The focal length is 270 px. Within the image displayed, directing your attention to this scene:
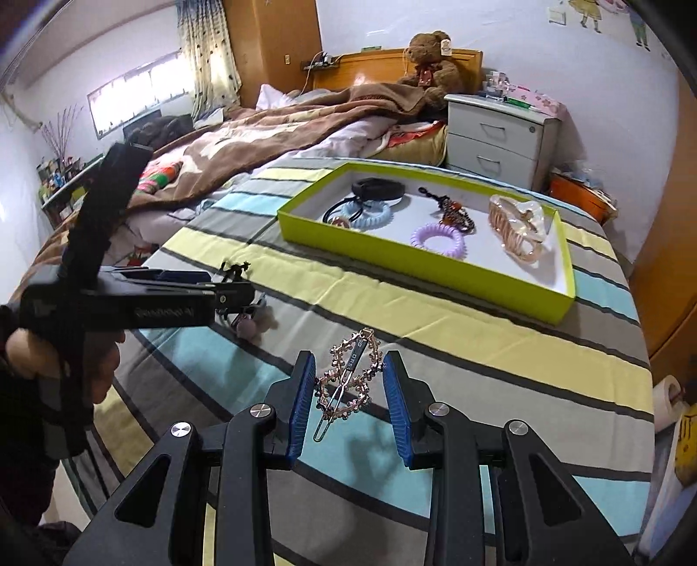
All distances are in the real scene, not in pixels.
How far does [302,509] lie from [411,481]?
0.061 metres

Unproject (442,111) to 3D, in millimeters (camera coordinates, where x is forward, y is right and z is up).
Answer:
(901, 408, 774)

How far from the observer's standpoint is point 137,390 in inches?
6.34

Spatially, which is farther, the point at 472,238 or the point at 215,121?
the point at 215,121

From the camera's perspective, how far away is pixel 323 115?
1.015 meters

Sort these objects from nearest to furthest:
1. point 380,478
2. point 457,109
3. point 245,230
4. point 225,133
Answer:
point 380,478 < point 245,230 < point 457,109 < point 225,133

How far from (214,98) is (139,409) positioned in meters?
2.914

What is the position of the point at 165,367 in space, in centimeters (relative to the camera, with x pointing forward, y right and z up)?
(17.7, -14.9, -6.2)

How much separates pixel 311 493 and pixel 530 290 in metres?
0.195

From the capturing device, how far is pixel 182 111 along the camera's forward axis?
1785 millimetres

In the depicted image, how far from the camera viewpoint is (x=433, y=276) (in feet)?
0.675

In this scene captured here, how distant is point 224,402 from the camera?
157 mm

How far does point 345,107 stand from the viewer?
3.082ft

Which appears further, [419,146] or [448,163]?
[448,163]

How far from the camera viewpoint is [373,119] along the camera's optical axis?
815 millimetres

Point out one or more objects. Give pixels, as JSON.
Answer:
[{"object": "rhinestone hair clip", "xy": [349, 379]}]

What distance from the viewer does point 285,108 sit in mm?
1221

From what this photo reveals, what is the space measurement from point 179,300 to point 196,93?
111.46 inches
